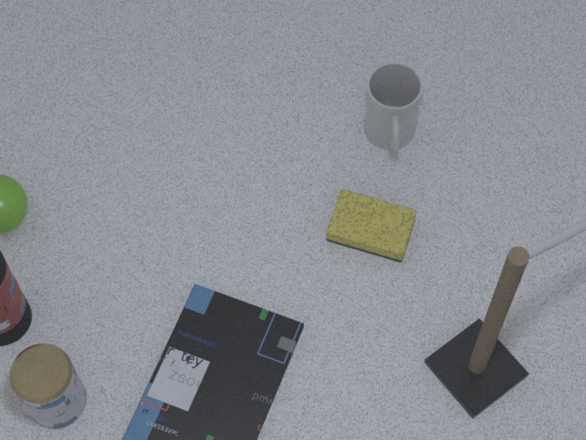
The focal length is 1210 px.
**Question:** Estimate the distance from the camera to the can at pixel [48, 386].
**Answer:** It's 1.40 metres away.

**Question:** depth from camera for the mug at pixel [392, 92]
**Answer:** Close to 1.66 metres.

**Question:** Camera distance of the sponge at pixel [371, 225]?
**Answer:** Approximately 1.58 metres.

